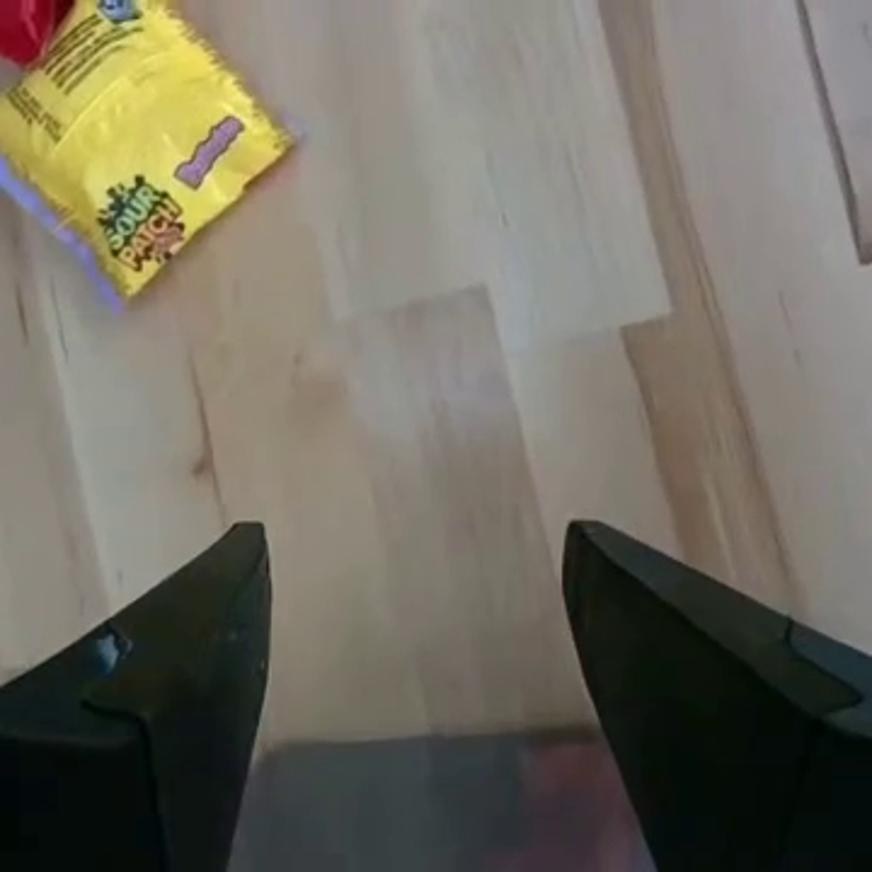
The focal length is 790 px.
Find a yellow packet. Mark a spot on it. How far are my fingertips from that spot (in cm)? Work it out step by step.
Where the fingertips would meet: pixel (439, 566), depth: about 10.9 cm
Yellow packet: pixel (129, 132), depth: about 21.4 cm
Ahead = object depth - fingertip depth = 21.4 - 10.9 = 10.5 cm
Right of the fingertips: about -7.4 cm
Down from the fingertips: about -10.0 cm
Distance = sqrt(ahead^2 + right^2 + down^2) = sqrt(10.5^2 + (-7.4)^2 + (-10.0)^2) = 16.3 cm
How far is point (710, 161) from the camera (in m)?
0.20
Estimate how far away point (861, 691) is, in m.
0.06
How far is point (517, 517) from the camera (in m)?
0.21
